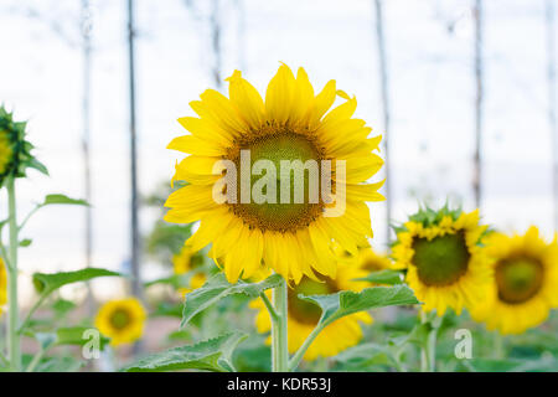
Looking at this photo, what's the depth of the sunflower center disc at column 279, row 209?
[A] 86.5cm [B] 60.0cm
A
What is the Euclidean distance between the green stem at column 14, row 281 and the sunflower center disc at column 279, row 209?
[A] 36.5cm [B] 75.3cm
A
distance from camera to the blurred background sunflower at column 443, row 258?
[A] 989.2cm [B] 236.0cm [C] 483.1cm [D] 115.3cm
D
So is point column 285, row 102 further from the camera than 50cm, would you say?
[A] No [B] Yes
B
Find the depth of the green leaf at column 192, row 356.
[A] 25.6cm [B] 14.2cm [C] 46.3cm [D] 83.8cm
D
How much larger is the depth of the green stem at column 14, row 281 than that of point column 202, row 155?
[A] 39.8cm [B] 21.9cm
B
Looking at this photo, what's the depth of point column 309, row 149?
[A] 87.4cm [B] 172.9cm
A
How far does the blurred background sunflower at column 443, row 258 sit from point column 285, row 102?
[A] 83.2cm [B] 38.8cm
B
